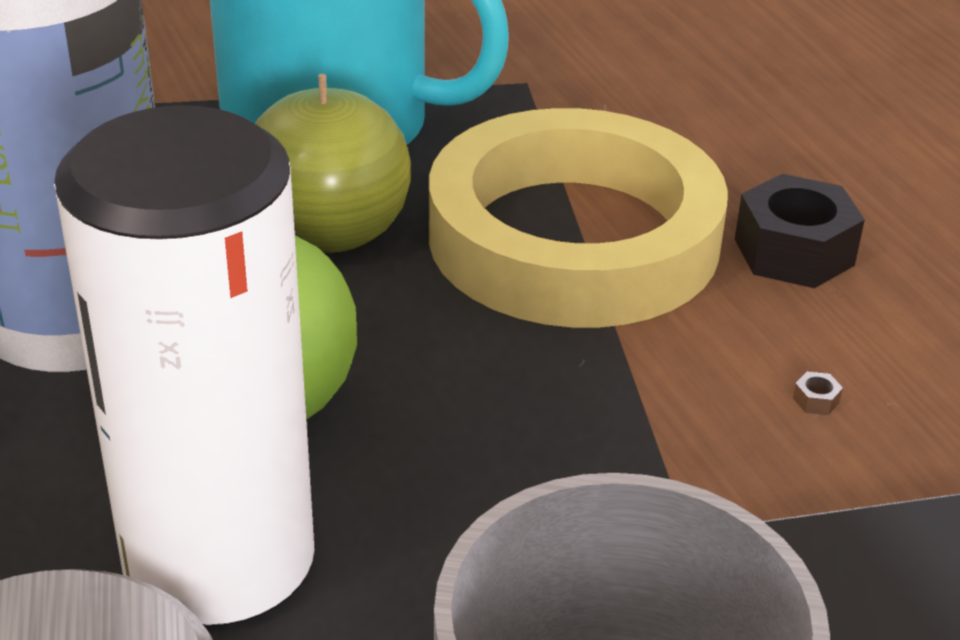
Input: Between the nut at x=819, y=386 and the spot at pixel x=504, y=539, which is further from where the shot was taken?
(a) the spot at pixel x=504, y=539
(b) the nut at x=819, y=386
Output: b
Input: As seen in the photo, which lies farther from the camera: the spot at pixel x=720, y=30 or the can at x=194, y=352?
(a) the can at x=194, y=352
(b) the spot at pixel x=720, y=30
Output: b
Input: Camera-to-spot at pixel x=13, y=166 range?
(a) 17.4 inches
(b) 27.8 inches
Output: a
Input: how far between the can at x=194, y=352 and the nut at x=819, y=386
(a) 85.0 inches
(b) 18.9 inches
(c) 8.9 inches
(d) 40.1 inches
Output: c
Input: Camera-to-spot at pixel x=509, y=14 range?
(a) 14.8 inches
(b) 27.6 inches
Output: b
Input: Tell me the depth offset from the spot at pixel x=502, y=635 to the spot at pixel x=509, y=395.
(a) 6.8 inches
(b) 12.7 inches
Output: a
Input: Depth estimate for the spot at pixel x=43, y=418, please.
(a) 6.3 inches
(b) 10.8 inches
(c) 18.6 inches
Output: c
